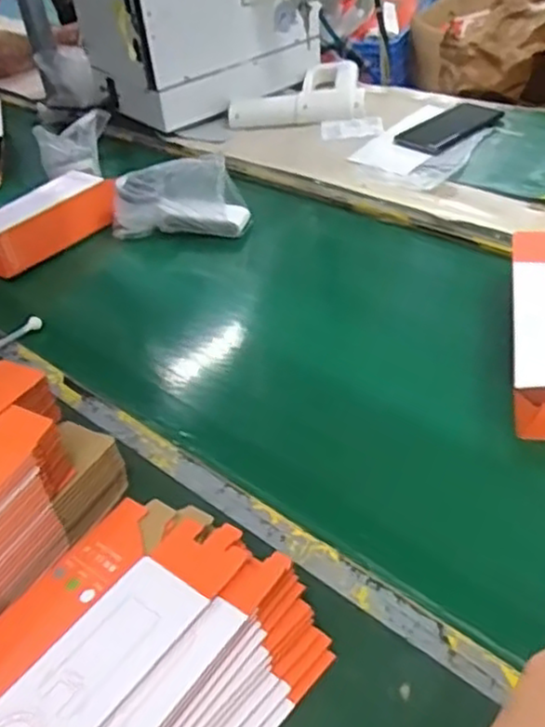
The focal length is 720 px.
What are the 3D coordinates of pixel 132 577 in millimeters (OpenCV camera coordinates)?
(-90, 138, 468)

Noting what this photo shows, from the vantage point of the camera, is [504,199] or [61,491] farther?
[504,199]

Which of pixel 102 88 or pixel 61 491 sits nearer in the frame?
pixel 61 491

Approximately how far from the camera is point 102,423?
2.107 feet

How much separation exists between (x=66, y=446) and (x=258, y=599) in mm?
181

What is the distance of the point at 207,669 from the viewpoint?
41.8 centimetres

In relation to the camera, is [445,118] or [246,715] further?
[445,118]

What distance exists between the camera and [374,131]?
1.02 metres

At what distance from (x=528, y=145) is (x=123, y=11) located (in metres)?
0.57

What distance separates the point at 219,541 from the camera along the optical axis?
0.48m

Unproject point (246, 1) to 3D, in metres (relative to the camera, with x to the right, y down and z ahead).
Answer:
(-0.038, -0.535, 1.058)

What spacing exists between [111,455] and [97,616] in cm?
13.7

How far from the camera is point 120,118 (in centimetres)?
112.2

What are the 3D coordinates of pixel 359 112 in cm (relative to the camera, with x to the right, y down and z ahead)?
(12.9, -37.2, 105.9)

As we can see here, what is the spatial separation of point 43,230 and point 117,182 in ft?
0.35

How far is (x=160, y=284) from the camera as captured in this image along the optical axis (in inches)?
40.57

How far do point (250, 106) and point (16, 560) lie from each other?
790mm

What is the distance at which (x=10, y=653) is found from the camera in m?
0.45

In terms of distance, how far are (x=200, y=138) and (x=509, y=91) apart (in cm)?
97.6

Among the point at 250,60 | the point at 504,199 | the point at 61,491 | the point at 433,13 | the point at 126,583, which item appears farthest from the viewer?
the point at 433,13

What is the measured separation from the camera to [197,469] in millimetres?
596

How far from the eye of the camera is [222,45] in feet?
3.50

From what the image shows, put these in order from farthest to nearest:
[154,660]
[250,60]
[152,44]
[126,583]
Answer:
[250,60] → [152,44] → [126,583] → [154,660]
